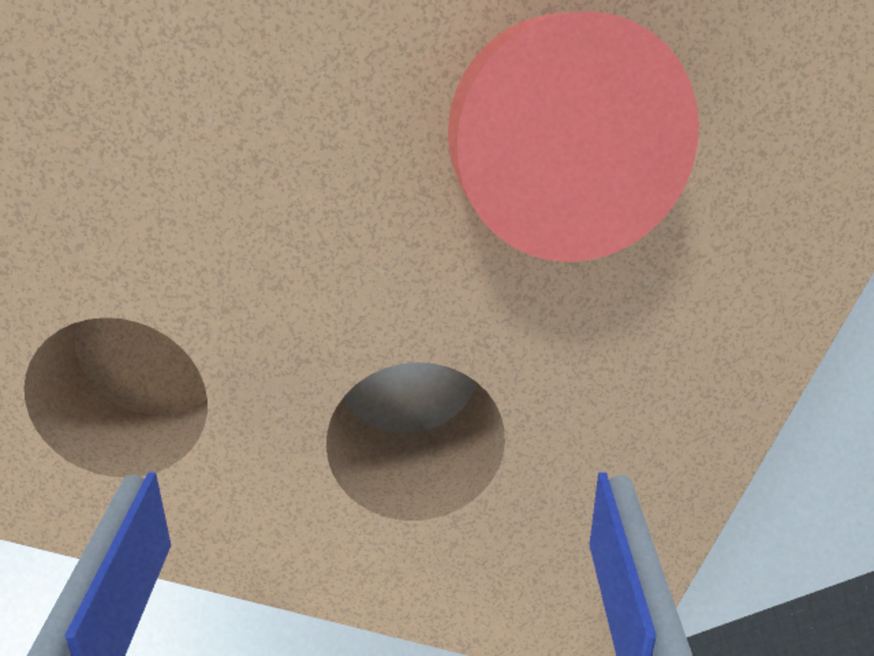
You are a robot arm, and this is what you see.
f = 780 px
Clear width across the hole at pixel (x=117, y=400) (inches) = 1.6 inches
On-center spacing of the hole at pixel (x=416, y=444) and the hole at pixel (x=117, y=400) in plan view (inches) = 2.7 inches
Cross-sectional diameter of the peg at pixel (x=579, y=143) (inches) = 1.8 inches
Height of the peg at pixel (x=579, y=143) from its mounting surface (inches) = 0.7 inches
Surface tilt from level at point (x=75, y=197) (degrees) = 0 deg
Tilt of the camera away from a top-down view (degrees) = 21 deg
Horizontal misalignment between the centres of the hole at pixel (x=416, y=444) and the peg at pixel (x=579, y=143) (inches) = 3.1 inches
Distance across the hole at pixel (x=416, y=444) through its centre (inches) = 1.7 inches
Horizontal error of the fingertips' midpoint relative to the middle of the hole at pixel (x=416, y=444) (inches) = 0.5 inches
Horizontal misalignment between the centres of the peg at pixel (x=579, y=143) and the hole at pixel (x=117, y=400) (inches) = 4.5 inches
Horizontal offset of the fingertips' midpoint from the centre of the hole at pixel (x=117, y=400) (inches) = 2.3 inches
